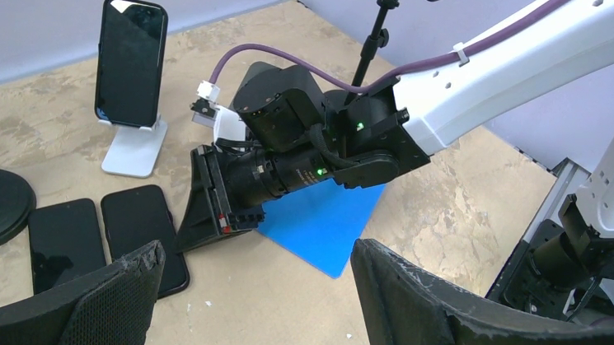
Would the white stand seen at x=136, y=145 get closer to the centre if the camera's view shifted right?
Answer:
no
Would the black phone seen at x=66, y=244 survive a crop that discards the left half of the image?
Answer:
no
Facing the lens head-on, would the white stand seen at x=136, y=145 be off to your left or right?
Answer:
right
From the point of view of a person staring straight into this camera, is the black phone toward their right or left?
Answer:
right
